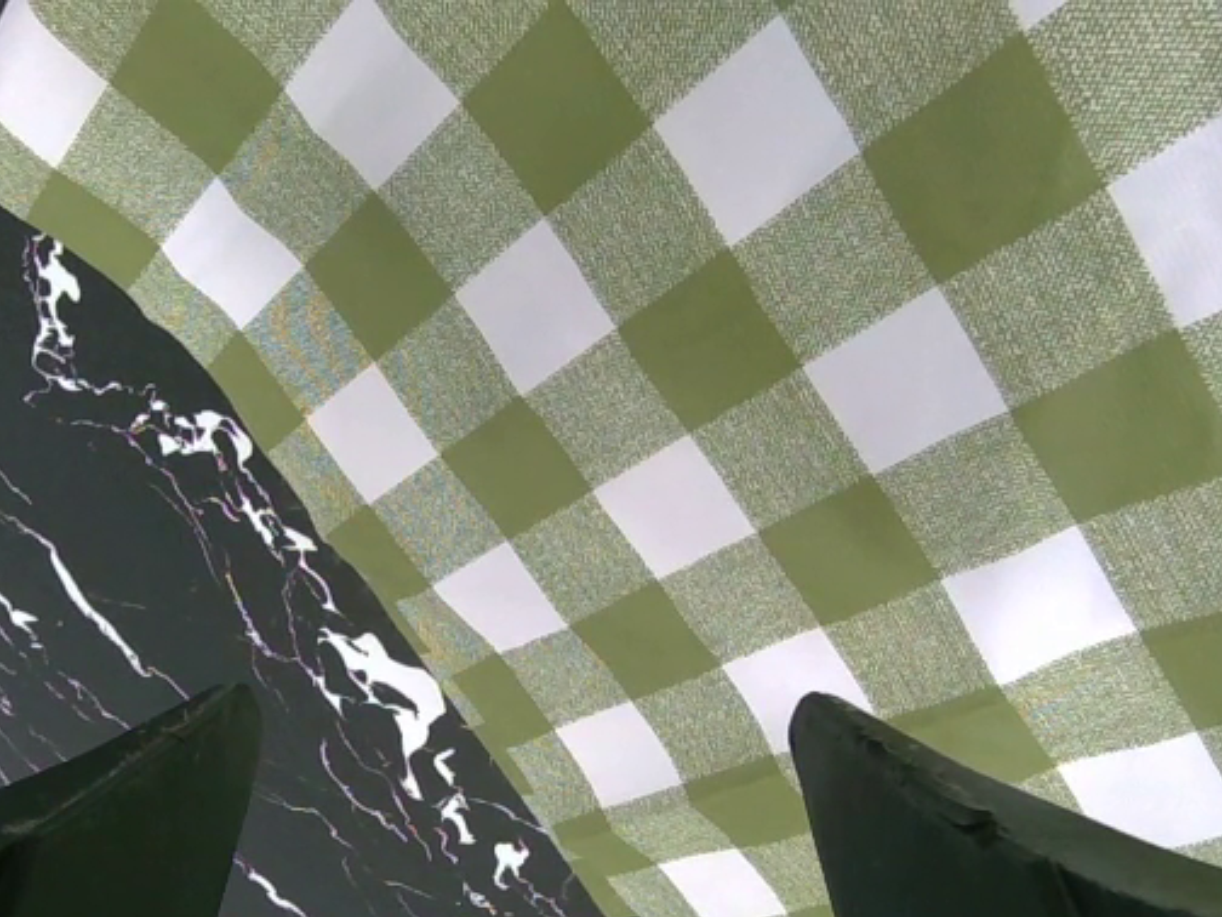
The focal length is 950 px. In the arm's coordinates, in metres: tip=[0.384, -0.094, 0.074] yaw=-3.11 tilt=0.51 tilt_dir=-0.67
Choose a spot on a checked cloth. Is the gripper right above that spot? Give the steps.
Checked cloth: pixel (777, 365)
Going straight down, the gripper lands at: (645, 545)
Gap right in the image ~ 0.021 m
Gap up in the image ~ 0.041 m
Image right, in the arm's axes = (cos(yaw), sin(yaw)) = (cos(-3.11), sin(-3.11)) = (-1.000, -0.032)
Image up, in the arm's axes = (-sin(yaw), cos(yaw)) = (0.032, -1.000)
Move = gap right * image right + gap up * image up = 0.021 * (-1.000, -0.032) + 0.041 * (0.032, -1.000) = (-0.020, -0.042) m
New position = tip + move = (0.384, -0.094) + (-0.020, -0.042) = (0.364, -0.136) m
Length of the move = sqrt((-0.020)**2 + (-0.042)**2) = 0.047 m
Lined up (within 0.02 m)? 0.047 >= 0.02, so no
